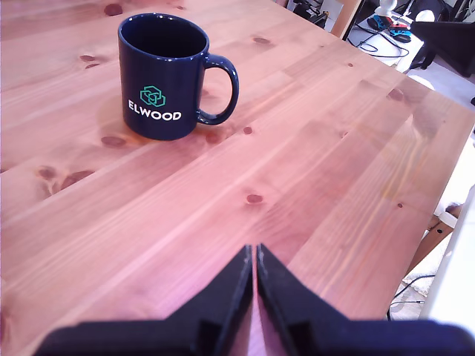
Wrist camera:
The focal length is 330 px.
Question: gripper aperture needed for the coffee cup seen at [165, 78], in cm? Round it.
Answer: Around 11cm across.

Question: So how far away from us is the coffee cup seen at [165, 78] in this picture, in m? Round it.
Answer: About 0.30m.

